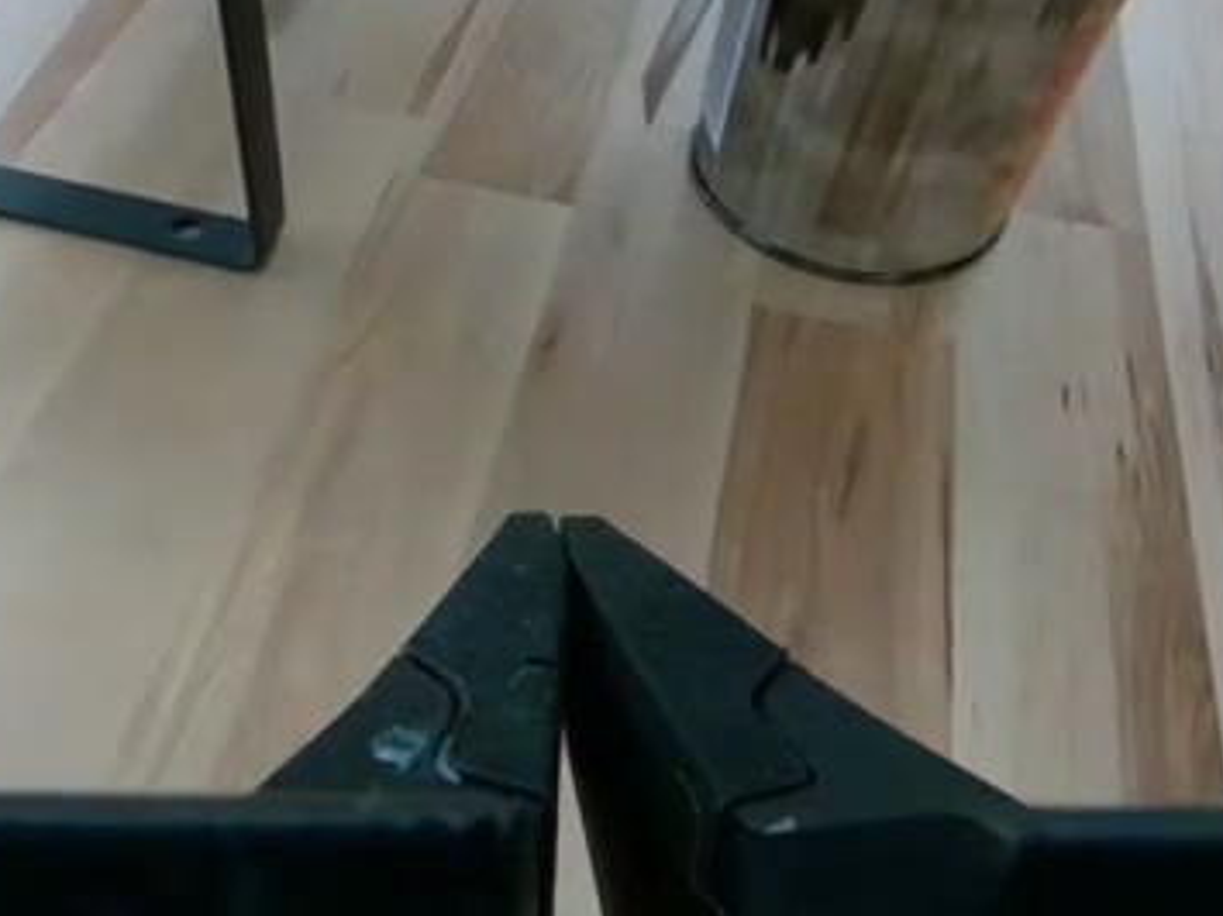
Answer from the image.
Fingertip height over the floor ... 0.082 meters
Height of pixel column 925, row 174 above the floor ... 0.028 meters
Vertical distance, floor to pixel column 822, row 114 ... 0.038 meters
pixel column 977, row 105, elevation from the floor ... 0.045 meters
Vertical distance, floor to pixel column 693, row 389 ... 0.000 meters
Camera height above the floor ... 0.180 meters
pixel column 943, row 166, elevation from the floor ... 0.030 meters
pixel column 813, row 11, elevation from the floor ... 0.059 meters
